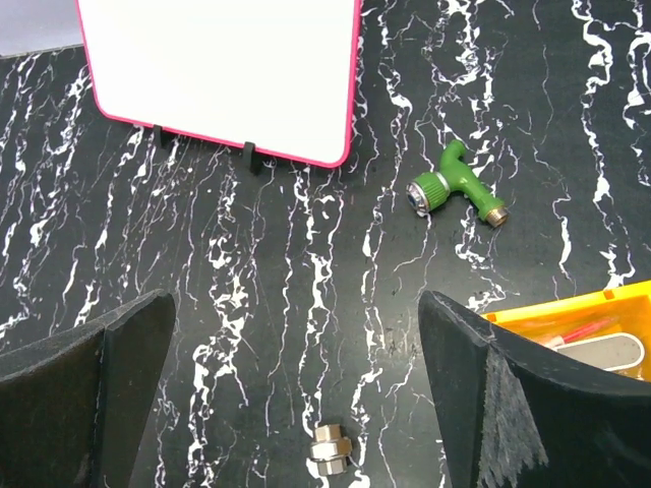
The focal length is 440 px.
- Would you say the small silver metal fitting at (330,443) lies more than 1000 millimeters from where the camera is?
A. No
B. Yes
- A.
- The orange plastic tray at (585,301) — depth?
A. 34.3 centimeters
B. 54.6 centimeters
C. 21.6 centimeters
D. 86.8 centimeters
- A.
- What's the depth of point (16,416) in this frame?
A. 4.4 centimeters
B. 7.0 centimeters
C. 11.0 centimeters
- B.
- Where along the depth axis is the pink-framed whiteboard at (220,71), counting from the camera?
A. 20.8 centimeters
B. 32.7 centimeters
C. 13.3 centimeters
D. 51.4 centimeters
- D.
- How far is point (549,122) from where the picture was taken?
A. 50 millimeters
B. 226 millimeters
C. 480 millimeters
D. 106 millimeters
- C.
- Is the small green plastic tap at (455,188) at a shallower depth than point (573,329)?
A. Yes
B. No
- B.
